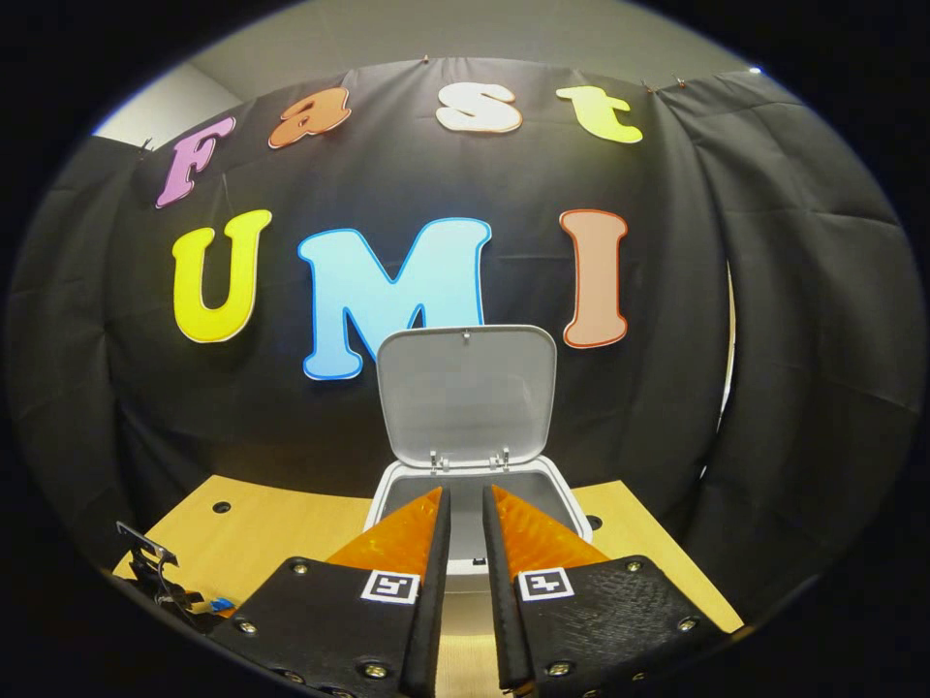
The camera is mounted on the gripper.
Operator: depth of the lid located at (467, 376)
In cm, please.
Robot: About 32.1 cm
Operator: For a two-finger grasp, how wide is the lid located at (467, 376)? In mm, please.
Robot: About 189 mm
